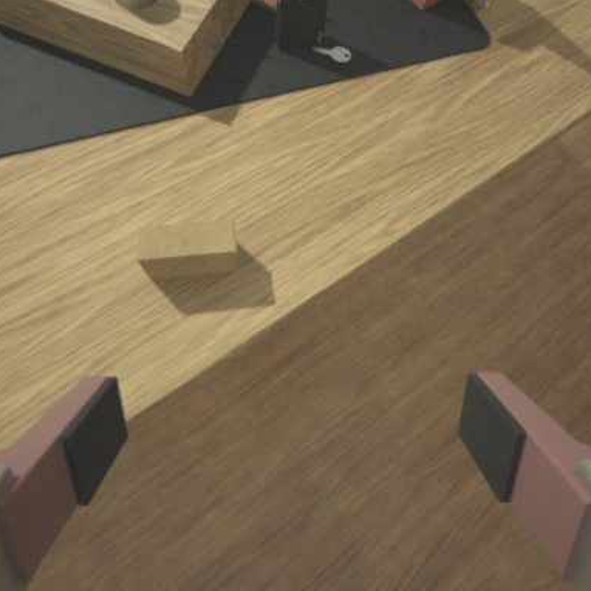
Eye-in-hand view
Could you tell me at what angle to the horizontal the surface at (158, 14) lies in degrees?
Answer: Around 0°.
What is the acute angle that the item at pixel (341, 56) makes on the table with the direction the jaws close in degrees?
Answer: Around 12°.
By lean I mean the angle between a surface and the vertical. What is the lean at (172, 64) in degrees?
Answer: Around 0°.
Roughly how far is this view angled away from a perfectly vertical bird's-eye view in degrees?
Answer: Around 19°.
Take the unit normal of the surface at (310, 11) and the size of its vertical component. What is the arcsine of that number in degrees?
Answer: Around 11°.
